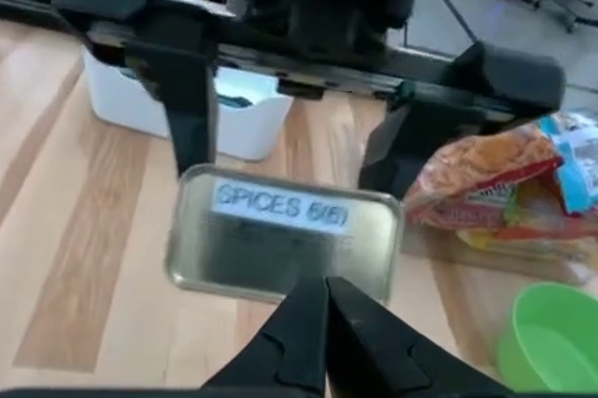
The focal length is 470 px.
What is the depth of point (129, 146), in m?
0.43
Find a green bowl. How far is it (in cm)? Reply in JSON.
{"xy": [569, 349], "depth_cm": 39.1}
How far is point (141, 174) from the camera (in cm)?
41.4
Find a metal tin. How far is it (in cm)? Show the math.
Location: (268, 232)
Edges: (173, 223), (395, 259)
Apparent size = √((395 − 173)² + (259 − 223)²) = 225 px
Actual size ≈ 5.8 cm
Depth = focal length × actual size ÷ apparent size = 470 × 5.8 ÷ 225 = 12.1 cm
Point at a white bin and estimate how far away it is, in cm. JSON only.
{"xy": [126, 106], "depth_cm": 43.2}
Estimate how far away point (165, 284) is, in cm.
34.3
